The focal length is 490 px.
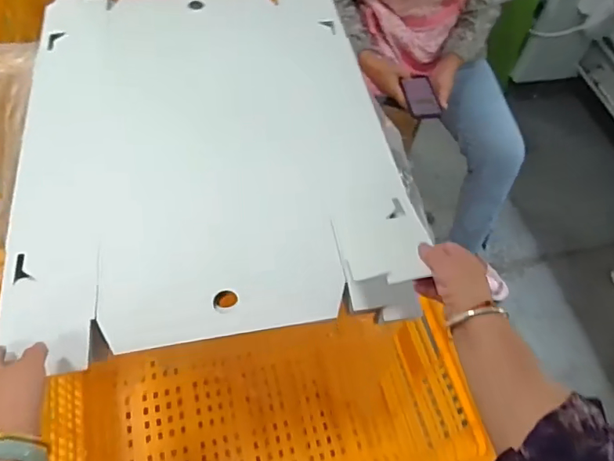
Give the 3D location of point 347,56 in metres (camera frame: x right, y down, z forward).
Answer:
(0.072, -0.307, 0.863)

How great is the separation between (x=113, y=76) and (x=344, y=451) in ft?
2.559

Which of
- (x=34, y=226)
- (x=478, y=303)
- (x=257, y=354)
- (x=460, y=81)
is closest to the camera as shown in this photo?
(x=478, y=303)

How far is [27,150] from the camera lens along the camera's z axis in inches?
27.71

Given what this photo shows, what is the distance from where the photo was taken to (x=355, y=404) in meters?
0.950

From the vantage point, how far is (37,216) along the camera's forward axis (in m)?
0.643

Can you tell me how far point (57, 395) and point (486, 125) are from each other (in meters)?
1.188

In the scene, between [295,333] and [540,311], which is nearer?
[295,333]

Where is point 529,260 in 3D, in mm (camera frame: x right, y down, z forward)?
(759, 103, 1631)

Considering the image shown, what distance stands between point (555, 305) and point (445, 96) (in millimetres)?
750

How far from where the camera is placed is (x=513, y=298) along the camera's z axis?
5.056 feet

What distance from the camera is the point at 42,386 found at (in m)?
0.466

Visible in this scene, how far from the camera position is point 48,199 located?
0.657 meters

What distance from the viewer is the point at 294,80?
847 millimetres

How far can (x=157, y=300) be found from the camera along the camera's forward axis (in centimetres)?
60.3

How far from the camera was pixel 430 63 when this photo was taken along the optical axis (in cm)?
126.0

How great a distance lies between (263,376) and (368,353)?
0.715 ft

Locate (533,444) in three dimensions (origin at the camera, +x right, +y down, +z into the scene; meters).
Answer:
(0.177, 0.166, 0.373)

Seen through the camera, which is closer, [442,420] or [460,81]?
[442,420]

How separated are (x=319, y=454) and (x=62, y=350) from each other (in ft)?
1.783

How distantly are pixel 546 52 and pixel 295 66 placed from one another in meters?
1.392

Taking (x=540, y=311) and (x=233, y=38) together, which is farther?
(x=540, y=311)

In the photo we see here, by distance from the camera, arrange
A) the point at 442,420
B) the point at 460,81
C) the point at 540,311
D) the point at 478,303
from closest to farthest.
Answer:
the point at 478,303 → the point at 442,420 → the point at 460,81 → the point at 540,311
